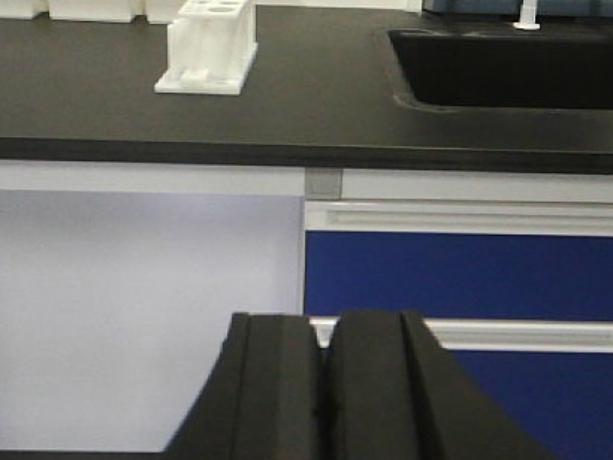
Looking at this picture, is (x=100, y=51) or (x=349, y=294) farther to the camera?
(x=100, y=51)

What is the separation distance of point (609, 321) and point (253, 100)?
1.544 ft

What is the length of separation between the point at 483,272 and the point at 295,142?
9.98 inches

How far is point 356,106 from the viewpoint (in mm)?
836

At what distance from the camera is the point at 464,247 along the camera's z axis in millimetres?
792

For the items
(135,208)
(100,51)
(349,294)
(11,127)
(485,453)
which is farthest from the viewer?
(135,208)

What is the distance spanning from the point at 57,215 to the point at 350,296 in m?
0.552

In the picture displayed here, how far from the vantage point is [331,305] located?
824mm

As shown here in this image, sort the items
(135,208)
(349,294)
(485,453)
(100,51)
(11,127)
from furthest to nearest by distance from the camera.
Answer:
1. (135,208)
2. (100,51)
3. (349,294)
4. (11,127)
5. (485,453)

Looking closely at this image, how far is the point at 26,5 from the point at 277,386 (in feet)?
4.075

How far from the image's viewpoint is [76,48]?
1.032m

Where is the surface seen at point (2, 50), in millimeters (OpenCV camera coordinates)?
(-417, -248, 1015)

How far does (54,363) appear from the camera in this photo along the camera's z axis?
1270 millimetres

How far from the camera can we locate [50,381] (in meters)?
1.287

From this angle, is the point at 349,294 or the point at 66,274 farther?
the point at 66,274

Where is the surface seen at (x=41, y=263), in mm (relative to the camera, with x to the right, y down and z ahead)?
(-417, 52, 1188)

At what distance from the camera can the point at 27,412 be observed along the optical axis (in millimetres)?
1316

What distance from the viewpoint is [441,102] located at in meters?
1.242

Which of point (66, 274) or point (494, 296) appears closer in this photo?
point (494, 296)

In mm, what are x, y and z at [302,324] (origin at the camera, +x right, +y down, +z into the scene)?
(-1, 14, 111)

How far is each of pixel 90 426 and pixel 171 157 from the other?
2.497 feet

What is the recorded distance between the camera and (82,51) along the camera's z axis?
101.6 centimetres

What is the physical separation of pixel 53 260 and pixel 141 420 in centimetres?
32.9
